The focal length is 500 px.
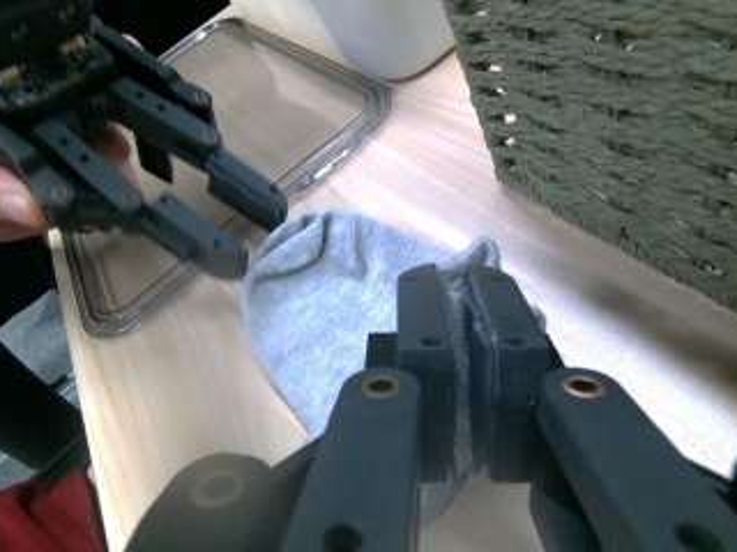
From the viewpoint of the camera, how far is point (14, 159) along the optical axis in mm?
182

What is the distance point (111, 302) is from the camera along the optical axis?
10.68 inches

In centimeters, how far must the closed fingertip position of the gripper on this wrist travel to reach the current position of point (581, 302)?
6.9

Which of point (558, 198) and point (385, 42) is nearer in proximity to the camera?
point (558, 198)

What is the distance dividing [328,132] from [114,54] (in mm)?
106

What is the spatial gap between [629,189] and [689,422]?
0.065m

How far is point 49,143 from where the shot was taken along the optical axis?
190mm

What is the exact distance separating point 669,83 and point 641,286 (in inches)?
2.72

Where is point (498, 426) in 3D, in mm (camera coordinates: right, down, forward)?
(19, 22, 71)

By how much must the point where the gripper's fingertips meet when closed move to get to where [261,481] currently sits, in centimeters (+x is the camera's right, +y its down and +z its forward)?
(-2.9, 1.6, -5.6)

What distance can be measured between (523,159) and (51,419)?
48.2cm

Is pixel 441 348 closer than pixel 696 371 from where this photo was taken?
Yes

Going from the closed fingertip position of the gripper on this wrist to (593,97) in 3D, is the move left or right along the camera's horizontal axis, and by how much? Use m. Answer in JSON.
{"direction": "right", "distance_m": 0.041}

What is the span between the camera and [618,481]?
4.8 cm

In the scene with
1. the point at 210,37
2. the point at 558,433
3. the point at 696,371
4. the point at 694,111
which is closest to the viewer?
the point at 558,433

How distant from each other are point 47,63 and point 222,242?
0.096m

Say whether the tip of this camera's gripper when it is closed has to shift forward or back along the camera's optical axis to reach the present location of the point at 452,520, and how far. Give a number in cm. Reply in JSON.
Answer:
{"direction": "forward", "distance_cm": 2.7}

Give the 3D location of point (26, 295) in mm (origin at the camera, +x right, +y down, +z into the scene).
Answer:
(-900, 51, 1386)

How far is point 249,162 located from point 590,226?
203 millimetres

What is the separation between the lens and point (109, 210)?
19.1 centimetres

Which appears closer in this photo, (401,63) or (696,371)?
(696,371)

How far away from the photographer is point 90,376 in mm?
246

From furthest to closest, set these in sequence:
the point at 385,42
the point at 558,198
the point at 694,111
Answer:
the point at 385,42, the point at 558,198, the point at 694,111

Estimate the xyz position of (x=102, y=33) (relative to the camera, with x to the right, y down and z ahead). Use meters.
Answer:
(-0.113, -0.104, 0.220)

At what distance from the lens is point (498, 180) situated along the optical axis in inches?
7.85

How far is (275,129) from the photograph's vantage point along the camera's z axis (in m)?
0.308

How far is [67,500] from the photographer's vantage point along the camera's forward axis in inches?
12.60
